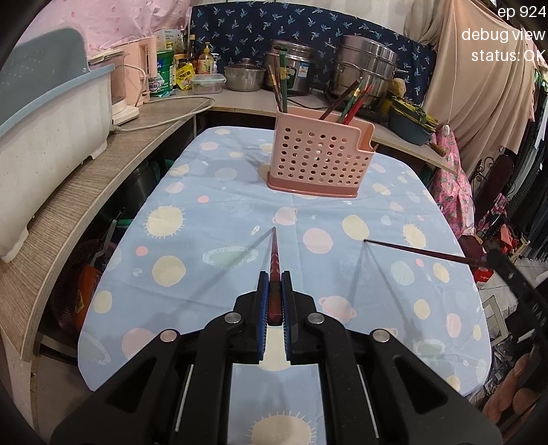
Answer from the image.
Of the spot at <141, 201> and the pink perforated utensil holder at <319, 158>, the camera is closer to the pink perforated utensil holder at <319, 158>.
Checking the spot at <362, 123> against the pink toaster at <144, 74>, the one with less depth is the spot at <362, 123>.
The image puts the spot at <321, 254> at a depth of 30.0 cm.
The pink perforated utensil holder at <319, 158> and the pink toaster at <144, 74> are 59.6 cm apart.
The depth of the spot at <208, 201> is 34.3 cm.
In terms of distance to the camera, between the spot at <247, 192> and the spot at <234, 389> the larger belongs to the spot at <247, 192>.
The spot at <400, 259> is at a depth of 31.1 cm.
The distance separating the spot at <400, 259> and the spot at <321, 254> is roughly 14.8 cm.
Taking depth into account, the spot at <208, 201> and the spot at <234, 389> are 28.2 cm apart.
